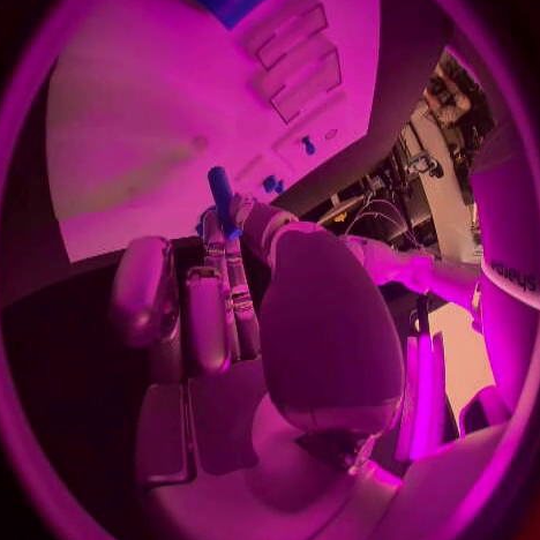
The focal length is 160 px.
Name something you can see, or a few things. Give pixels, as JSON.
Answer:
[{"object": "small blue peg", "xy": [222, 201]}]

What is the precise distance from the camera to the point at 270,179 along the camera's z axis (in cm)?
24.0

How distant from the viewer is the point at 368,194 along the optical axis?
115.1cm

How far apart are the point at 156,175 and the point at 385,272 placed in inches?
20.97

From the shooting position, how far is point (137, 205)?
0.136m

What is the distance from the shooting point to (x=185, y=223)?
24.3 cm

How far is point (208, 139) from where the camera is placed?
0.123 metres

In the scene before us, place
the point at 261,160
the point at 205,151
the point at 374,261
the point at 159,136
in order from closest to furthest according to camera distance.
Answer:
the point at 159,136 < the point at 205,151 < the point at 261,160 < the point at 374,261

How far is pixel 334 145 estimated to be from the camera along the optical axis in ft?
0.795

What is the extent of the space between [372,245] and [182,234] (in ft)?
1.564

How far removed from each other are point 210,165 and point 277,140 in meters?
0.088

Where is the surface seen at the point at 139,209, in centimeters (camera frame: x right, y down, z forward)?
(-15.7, -5.8, 14.1)

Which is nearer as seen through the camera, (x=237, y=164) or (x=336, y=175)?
(x=237, y=164)

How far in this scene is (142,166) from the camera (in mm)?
100

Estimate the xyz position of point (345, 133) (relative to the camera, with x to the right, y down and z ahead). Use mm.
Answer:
(134, -193, 215)

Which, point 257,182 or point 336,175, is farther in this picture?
point 336,175

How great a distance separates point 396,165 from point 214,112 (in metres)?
0.730

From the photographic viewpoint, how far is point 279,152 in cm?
20.0
